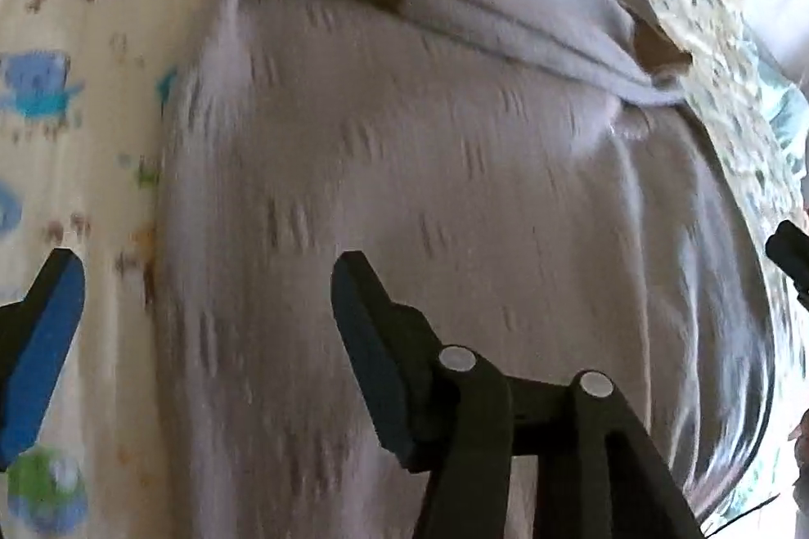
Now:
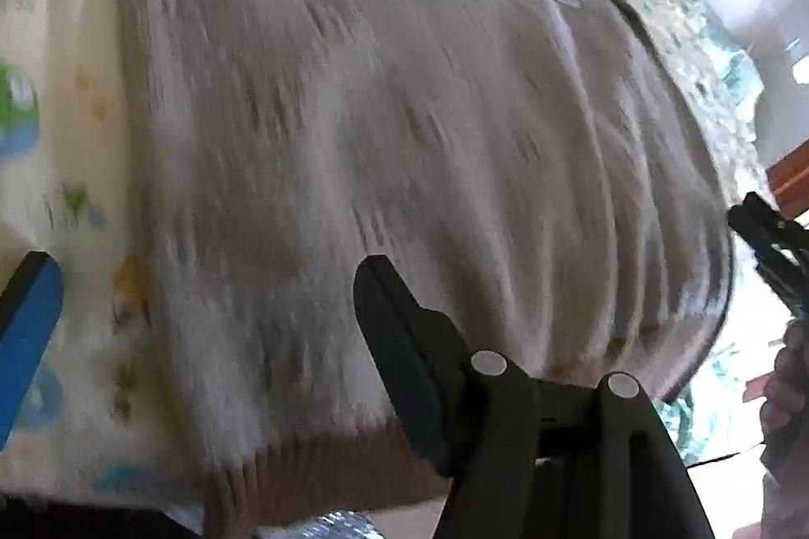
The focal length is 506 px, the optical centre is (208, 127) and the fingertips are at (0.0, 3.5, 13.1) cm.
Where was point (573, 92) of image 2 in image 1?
[633, 273]
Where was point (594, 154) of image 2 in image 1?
[644, 352]
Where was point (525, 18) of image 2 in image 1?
[593, 204]
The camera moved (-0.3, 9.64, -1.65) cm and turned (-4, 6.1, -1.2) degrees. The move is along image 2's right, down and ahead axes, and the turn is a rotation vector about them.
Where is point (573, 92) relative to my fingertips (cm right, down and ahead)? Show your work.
Match in image 1: (633, 273)
Lens distortion: too large to triangulate
Depth by eye ≈ 21.6 cm
Right of the camera ≈ 19.3 cm
Down from the camera ≈ -1.9 cm
Offset = (right, down, depth) - fingertips = (19.3, -1.9, 21.6) - (0.0, 3.5, 13.1) = (19.3, -5.4, 8.5) cm
Between the fingers? no
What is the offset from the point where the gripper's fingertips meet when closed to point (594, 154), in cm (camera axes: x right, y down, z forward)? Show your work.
Match in image 1: (644, 352)
Lens distortion: too large to triangulate
Depth by eye ≈ 19.6 cm
Right of the camera ≈ 19.0 cm
Down from the camera ≈ 1.3 cm
Offset = (right, down, depth) - fingertips = (19.0, 1.3, 19.6) - (0.0, 3.5, 13.1) = (19.0, -2.2, 6.5) cm
Between the fingers? no
